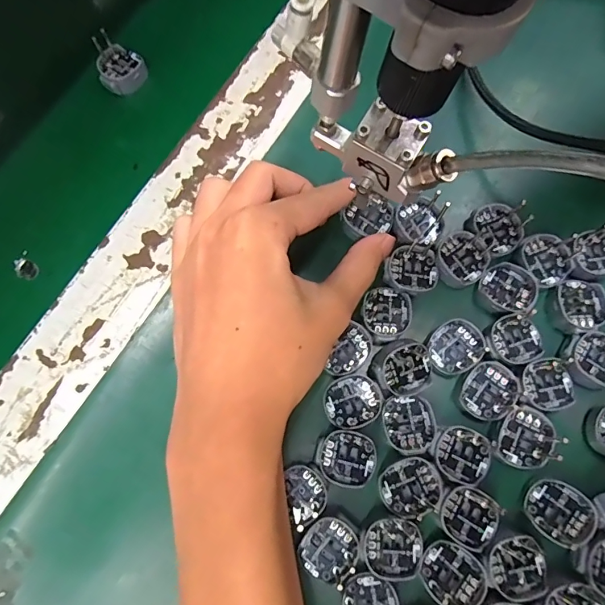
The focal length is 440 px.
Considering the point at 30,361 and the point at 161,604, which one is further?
the point at 30,361

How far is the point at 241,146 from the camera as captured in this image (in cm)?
26.1

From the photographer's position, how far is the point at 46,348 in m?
0.229

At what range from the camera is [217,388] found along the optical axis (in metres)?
0.172

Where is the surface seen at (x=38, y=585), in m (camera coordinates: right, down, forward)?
(-0.119, 0.127, 0.197)

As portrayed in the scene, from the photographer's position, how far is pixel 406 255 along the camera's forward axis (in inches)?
9.20

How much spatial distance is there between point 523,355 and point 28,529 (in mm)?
249

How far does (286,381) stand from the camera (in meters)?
0.180

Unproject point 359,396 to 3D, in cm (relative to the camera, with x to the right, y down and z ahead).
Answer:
(2.8, 4.6, 21.6)

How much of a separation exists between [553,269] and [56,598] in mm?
289

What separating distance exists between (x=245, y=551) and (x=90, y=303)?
5.93 inches

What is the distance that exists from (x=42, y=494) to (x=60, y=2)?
666 mm

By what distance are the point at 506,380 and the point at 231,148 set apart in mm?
199

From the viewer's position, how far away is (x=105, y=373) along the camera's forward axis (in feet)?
0.739

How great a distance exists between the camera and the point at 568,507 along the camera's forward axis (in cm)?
19.9

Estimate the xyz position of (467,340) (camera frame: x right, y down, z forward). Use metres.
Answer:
(0.084, 0.019, 0.222)

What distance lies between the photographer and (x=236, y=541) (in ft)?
0.519

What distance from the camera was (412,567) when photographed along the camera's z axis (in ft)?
0.640

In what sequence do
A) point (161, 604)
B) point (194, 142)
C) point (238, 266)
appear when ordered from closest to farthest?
point (238, 266) < point (161, 604) < point (194, 142)

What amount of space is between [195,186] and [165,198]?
18 mm

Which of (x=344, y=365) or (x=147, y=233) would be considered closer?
(x=344, y=365)

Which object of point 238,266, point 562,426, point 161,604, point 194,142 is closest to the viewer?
point 238,266

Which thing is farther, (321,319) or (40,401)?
(40,401)
